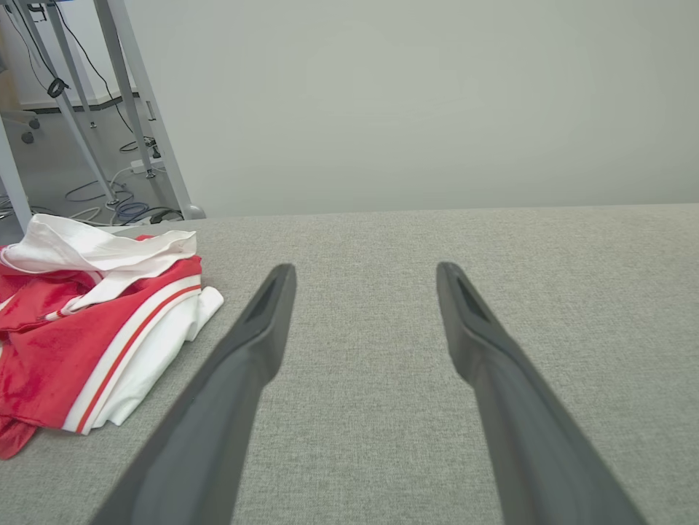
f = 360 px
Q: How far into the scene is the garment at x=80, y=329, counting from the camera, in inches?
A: 9.6 inches
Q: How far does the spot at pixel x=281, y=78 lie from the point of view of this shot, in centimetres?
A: 57.3 centimetres
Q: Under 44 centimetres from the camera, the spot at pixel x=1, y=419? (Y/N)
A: Y
